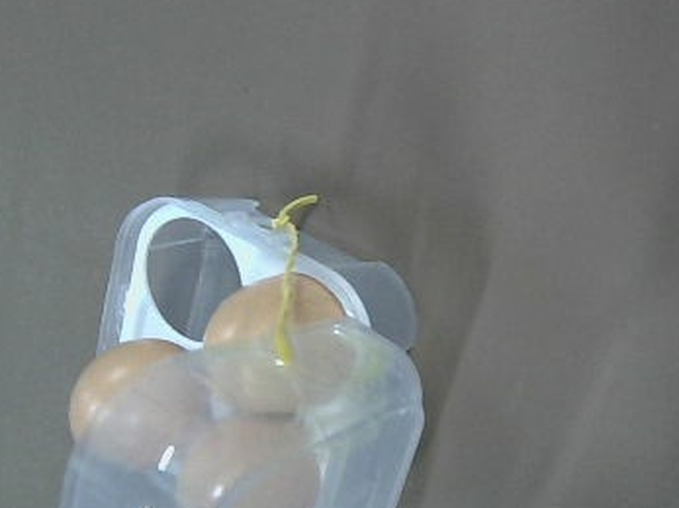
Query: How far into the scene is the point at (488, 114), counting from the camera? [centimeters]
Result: Around 27.5 centimeters.
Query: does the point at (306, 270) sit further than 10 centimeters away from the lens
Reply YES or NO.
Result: YES.
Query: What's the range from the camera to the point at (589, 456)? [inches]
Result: Around 10.6 inches.
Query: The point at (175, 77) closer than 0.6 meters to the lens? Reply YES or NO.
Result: YES.
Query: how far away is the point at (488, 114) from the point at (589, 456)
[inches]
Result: Around 4.3 inches.
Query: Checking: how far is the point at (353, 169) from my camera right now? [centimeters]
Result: Around 30.5 centimeters.
